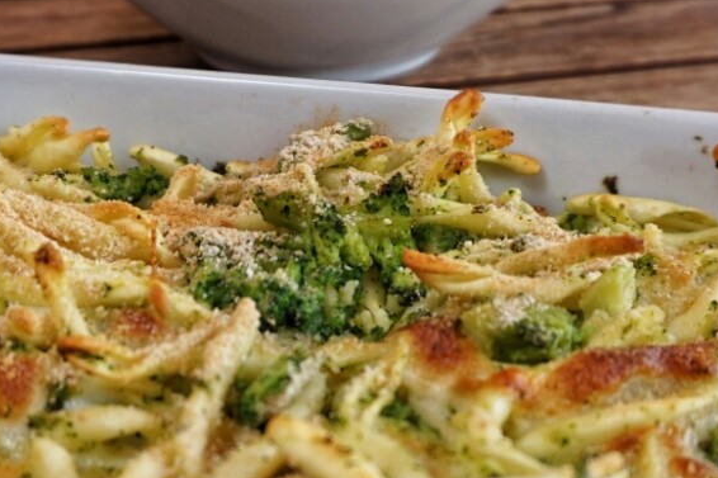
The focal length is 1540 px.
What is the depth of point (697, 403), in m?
0.360
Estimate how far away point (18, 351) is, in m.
0.373
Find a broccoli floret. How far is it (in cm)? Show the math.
Location: (321, 261)
Endpoints: (197, 298), (410, 235)
Span in the image = √((410 - 197)² + (298 - 235)²) = 222 px
Actual span ≈ 5.7 cm
Distance from the camera = focal length · actual span / span in the image = 1540 · 5.7 / 222 = 39.5 cm
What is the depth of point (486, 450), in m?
0.346
